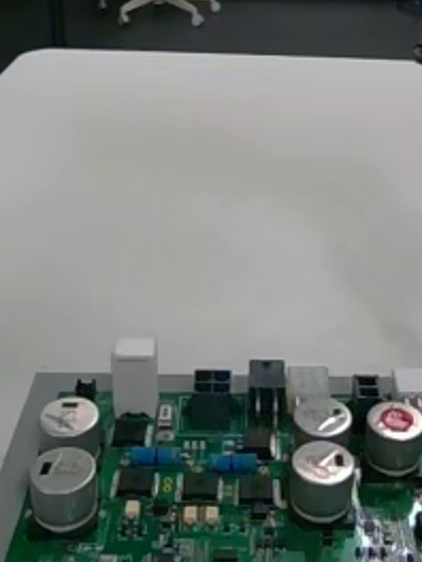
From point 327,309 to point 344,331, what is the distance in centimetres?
3.1

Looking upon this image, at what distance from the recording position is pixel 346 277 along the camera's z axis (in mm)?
659

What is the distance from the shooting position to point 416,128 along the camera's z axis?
0.978 metres

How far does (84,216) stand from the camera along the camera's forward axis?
29.85 inches

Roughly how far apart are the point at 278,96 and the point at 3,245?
1.658 feet

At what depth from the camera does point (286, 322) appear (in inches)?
23.72

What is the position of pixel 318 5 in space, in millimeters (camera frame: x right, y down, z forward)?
(666, -1719, 5035)

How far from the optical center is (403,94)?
1.105 m

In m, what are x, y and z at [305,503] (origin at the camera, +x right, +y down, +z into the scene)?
(0.027, 0.061, 0.241)

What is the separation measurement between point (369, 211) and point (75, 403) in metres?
0.544

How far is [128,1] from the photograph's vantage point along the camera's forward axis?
15.065 feet

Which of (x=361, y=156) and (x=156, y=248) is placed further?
(x=361, y=156)

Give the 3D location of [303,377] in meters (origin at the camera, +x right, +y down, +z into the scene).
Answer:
(0.031, 0.032, 0.285)

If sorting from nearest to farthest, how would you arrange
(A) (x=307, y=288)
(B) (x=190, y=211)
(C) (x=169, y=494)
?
(C) (x=169, y=494), (A) (x=307, y=288), (B) (x=190, y=211)

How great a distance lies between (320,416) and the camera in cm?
25.9

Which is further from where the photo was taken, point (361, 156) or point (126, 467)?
point (361, 156)

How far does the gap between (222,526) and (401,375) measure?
3.23 inches

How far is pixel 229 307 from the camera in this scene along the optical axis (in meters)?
0.621

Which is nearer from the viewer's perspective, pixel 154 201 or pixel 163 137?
pixel 154 201

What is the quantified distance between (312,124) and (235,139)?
4.31 inches

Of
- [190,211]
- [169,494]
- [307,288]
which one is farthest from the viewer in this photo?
[190,211]

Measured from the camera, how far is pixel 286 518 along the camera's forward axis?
0.809ft

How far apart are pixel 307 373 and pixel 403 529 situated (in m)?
0.063
